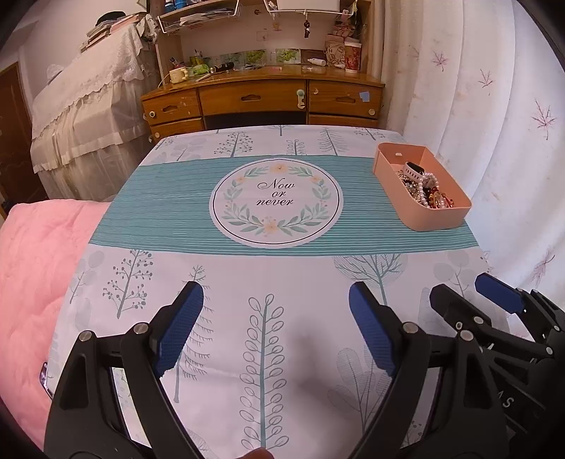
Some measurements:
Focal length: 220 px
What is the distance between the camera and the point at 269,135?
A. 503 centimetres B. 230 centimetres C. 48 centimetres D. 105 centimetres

C. 48 centimetres

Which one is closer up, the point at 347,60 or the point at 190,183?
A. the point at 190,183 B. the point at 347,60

A. the point at 190,183

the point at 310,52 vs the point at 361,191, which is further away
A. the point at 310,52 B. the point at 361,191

A. the point at 310,52

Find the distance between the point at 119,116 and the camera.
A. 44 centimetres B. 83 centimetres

B. 83 centimetres

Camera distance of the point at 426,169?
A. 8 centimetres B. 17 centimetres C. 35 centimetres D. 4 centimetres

C. 35 centimetres

